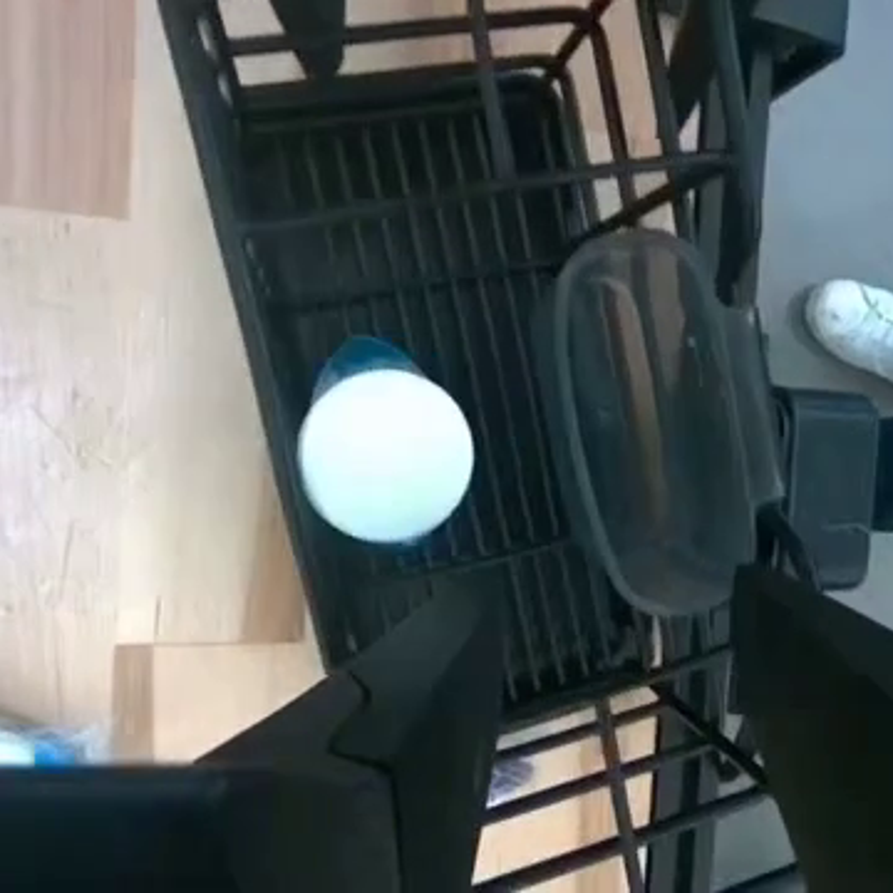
the white cap at (383, 437) width estimate ... 22 millimeters
the white cap at (383, 437) range from camera ... 101 millimeters
